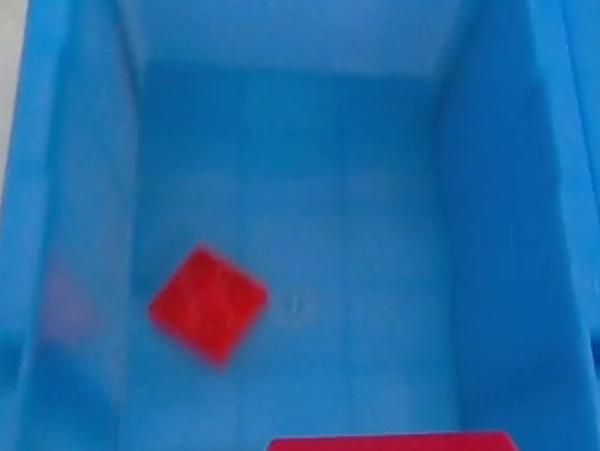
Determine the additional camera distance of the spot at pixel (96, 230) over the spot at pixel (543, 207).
About 3 cm.

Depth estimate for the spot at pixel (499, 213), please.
About 24 cm.

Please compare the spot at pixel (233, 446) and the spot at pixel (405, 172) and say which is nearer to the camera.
The spot at pixel (233, 446).

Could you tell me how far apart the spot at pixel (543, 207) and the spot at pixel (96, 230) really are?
About 14 cm.

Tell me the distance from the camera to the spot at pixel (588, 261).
About 18 cm.

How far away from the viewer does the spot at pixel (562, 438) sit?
About 18 cm.

